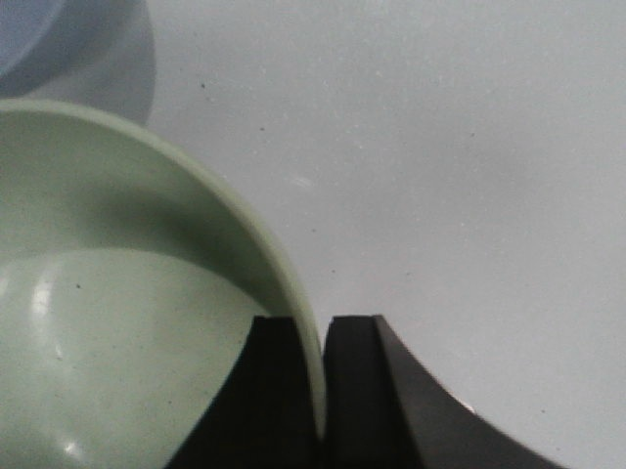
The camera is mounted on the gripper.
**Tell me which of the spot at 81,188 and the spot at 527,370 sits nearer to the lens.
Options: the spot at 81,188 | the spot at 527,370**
the spot at 81,188

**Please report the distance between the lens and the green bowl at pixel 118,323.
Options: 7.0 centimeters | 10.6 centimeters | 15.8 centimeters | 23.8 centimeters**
15.8 centimeters

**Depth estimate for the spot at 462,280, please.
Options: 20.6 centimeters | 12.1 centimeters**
20.6 centimeters

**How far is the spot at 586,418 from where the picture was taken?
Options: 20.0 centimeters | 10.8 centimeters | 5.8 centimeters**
20.0 centimeters

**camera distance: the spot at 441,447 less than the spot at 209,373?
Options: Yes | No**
Yes

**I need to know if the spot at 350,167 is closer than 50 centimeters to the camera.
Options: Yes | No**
Yes

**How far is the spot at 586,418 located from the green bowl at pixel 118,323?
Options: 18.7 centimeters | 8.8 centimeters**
18.7 centimeters

